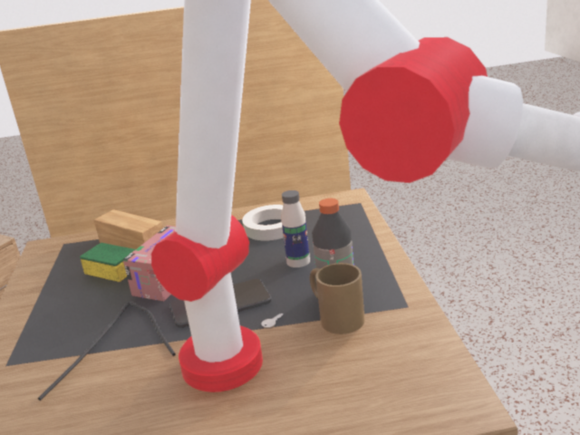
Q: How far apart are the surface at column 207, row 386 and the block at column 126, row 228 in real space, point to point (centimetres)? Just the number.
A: 46.4
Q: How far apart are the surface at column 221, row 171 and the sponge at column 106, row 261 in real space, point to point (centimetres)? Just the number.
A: 51.1
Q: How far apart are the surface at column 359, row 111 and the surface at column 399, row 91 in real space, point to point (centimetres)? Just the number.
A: 3.6
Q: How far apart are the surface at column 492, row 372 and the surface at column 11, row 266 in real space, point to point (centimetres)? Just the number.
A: 162.6
